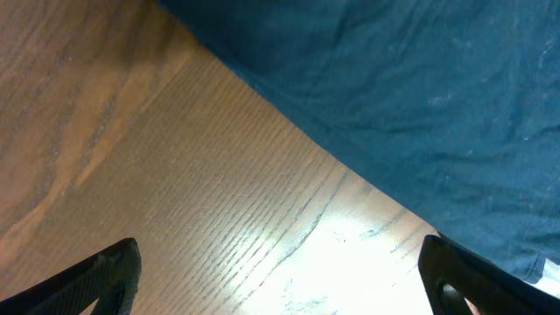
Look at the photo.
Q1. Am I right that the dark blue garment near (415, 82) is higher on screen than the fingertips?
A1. yes

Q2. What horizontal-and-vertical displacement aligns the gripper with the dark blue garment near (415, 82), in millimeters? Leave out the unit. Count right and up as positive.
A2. (102, 34)

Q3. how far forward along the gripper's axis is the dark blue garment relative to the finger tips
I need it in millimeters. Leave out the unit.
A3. 143

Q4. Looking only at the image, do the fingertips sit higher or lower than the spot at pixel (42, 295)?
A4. higher

